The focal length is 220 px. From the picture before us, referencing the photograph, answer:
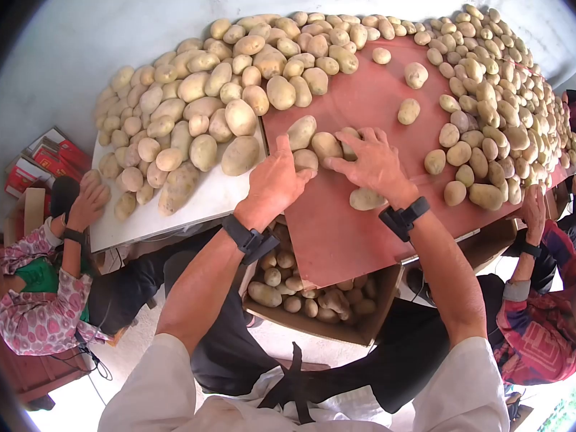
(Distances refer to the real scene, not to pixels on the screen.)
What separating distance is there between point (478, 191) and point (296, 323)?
597mm

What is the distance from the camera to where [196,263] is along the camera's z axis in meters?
0.290

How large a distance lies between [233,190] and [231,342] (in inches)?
12.02

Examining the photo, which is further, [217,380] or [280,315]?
[280,315]

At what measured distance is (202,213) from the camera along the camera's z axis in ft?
1.470

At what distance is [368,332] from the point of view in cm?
55.7

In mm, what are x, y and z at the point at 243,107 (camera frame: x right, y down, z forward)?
(-90, -211, 390)

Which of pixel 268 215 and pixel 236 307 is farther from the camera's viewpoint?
pixel 236 307

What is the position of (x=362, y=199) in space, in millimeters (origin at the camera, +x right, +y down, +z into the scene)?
(135, -30, 386)

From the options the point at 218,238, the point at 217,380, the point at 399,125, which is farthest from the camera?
the point at 399,125

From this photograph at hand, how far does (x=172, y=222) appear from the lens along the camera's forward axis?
0.448 metres

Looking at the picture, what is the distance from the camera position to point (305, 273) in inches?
15.85

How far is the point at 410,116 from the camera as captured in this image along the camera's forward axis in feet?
1.348

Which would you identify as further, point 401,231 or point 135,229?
point 135,229

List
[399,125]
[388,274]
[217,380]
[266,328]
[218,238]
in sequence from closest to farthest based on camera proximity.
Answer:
1. [218,238]
2. [217,380]
3. [399,125]
4. [388,274]
5. [266,328]

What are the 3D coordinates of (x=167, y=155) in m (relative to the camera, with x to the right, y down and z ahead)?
(-0.236, -0.117, 0.374)

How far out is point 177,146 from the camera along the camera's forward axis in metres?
0.422

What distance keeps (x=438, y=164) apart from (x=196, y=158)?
50.9 cm

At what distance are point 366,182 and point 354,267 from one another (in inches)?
6.62

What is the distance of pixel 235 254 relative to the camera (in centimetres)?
29.7

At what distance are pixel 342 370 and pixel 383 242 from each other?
0.308 m

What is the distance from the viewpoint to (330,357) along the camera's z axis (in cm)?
74.9

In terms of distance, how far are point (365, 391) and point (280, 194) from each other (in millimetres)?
415
